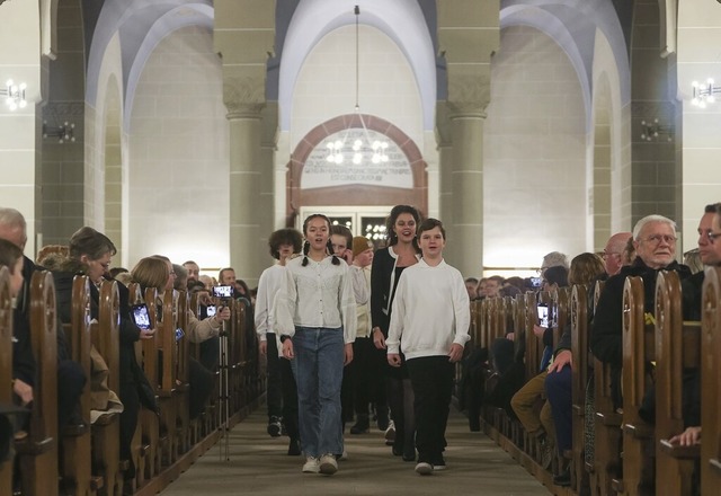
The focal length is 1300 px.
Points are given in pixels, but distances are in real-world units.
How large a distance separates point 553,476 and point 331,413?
58.3 inches

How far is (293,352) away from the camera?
7996 mm

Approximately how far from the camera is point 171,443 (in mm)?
7840

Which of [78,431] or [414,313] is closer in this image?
[78,431]

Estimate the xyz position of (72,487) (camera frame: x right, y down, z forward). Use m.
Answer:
(-1.18, 0.98, 5.36)

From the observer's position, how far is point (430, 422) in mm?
7844

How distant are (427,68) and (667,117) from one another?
563 centimetres

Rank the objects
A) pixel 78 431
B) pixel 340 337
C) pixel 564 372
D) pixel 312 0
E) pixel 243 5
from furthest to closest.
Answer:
1. pixel 312 0
2. pixel 243 5
3. pixel 340 337
4. pixel 564 372
5. pixel 78 431

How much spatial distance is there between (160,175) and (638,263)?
1957cm

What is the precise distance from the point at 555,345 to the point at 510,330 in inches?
104

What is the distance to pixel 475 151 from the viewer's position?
1652 centimetres

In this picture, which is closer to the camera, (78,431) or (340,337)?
(78,431)

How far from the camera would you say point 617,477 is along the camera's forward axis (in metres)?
5.85

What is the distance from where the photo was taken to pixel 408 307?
311 inches

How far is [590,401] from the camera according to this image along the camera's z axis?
6.21 meters

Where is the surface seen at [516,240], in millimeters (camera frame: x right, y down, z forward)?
(2921, -137, 24422)

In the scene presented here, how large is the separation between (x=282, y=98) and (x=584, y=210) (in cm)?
609

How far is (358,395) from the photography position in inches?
415

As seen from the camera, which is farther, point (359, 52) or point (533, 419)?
point (359, 52)

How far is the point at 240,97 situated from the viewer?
1631 centimetres

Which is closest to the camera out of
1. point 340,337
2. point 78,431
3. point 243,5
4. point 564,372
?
point 78,431

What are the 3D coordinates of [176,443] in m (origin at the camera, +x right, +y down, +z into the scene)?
(-1.14, 1.21, 8.07)

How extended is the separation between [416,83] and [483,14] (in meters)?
9.42
